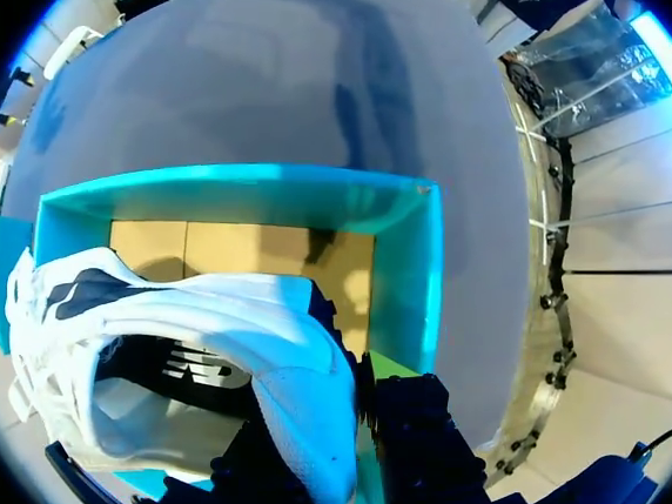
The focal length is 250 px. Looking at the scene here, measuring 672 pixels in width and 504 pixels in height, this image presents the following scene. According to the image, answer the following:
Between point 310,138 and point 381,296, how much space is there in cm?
19.3

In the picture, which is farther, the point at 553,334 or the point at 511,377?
the point at 553,334

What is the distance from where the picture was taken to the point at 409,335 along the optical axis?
140 mm

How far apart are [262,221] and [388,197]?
14.1 centimetres

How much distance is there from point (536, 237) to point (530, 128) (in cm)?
78.7

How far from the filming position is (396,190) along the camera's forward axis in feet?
0.414

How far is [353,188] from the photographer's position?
5.10 inches

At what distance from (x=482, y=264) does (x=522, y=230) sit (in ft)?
0.310

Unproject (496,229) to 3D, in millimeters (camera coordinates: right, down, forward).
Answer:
(209, -30, 276)

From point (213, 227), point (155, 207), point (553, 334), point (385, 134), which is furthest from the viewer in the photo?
point (553, 334)

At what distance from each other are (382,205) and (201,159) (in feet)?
0.778

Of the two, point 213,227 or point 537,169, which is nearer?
point 213,227

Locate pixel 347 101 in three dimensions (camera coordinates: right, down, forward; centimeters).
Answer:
(1.2, -19.1, 27.4)

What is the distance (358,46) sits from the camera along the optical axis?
28.3 cm

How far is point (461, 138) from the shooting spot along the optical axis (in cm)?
28.2

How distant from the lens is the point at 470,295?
26.9 centimetres

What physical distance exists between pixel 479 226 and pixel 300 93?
28.5 centimetres

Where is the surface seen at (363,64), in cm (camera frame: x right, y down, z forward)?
(3.5, -27.0, 28.1)

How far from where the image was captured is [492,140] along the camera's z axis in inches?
11.27

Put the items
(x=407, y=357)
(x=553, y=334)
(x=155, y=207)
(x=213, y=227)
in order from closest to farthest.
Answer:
(x=407, y=357) < (x=155, y=207) < (x=213, y=227) < (x=553, y=334)

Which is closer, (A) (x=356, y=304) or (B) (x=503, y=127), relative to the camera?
(A) (x=356, y=304)

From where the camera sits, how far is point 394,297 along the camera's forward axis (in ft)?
0.585

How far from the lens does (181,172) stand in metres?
0.117
